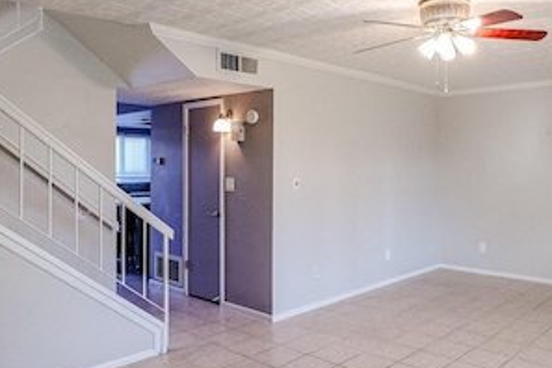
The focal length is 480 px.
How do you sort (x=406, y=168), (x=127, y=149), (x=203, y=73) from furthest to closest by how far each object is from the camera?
(x=127, y=149) > (x=406, y=168) > (x=203, y=73)

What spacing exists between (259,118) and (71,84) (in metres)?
1.72

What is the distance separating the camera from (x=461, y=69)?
5.10 m

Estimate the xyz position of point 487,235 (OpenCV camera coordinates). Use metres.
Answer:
(2.96, 0.71, 6.21)

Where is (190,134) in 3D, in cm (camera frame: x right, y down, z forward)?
(-95, -61, 604)

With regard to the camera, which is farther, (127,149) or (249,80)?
(127,149)

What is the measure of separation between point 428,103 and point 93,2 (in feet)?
15.0

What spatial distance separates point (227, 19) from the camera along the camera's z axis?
3.73 meters

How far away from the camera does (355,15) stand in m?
3.42

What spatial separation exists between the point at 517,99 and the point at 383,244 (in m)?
2.60

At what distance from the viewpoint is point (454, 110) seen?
6543 millimetres

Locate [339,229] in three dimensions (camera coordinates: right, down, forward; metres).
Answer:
(0.78, 0.52, 5.48)

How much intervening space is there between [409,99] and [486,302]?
111 inches

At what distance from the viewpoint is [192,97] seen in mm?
5675

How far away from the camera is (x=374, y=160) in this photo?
230 inches

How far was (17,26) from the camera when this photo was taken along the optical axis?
4.61 meters

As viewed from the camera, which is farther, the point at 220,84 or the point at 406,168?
the point at 406,168

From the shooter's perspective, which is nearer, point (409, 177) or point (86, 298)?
point (86, 298)

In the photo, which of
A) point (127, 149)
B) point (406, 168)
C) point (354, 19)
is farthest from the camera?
point (127, 149)

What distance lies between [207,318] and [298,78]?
2635 millimetres

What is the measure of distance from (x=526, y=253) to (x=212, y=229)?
3.99m

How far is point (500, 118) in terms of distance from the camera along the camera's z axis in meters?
5.97

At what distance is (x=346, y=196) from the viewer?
18.2 feet
